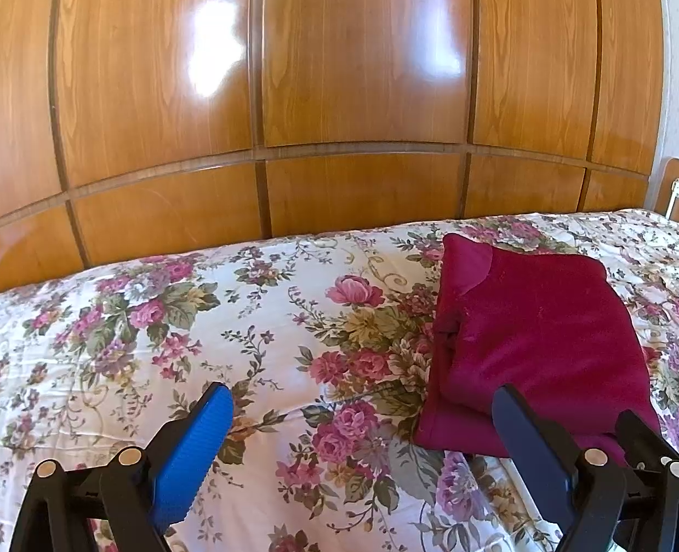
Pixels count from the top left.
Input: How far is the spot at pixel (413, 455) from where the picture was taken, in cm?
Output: ~22.1 centimetres
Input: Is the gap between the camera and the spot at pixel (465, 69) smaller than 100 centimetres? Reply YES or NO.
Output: YES
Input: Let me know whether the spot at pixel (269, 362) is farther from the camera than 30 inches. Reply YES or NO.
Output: NO
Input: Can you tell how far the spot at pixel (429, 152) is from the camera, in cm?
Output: ~61.2 centimetres
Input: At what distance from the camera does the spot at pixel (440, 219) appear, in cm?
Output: ~68.9 centimetres
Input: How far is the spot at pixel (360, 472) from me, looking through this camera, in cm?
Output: ~21.0 centimetres
